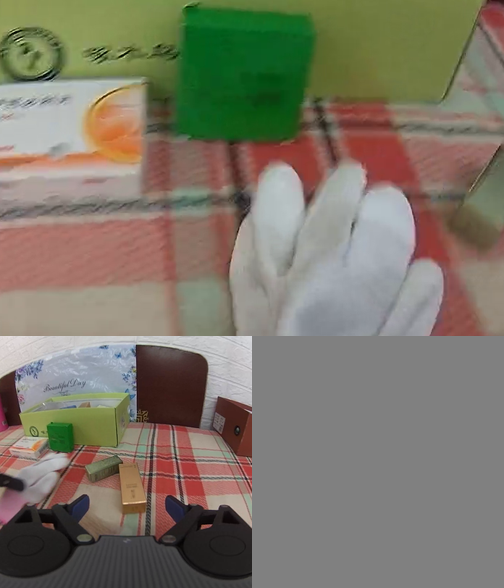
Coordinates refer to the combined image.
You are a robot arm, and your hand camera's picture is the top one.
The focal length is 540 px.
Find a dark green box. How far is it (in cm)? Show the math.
Position in the image: (244, 74)
Edges: (177, 70), (308, 82)
Span in the image = sqrt((308 - 177)**2 + (82 - 70)**2) = 132 px
True span ~ 6.0 cm
Distance = focal length * true span / span in the image = 540 * 6.0 / 132 = 24.5 cm
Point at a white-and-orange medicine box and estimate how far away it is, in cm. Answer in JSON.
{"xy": [35, 140], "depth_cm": 21.6}
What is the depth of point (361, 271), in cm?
16.9
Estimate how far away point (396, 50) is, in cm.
26.6
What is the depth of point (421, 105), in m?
0.303
